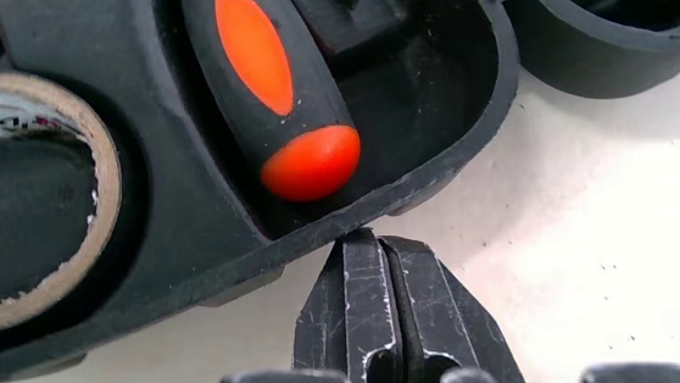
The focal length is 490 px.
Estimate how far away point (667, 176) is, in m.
0.125
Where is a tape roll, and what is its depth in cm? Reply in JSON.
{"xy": [6, 106], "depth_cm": 9.9}
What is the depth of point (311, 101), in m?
0.100
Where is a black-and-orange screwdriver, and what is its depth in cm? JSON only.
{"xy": [274, 89], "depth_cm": 10.1}
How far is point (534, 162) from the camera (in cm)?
12.8
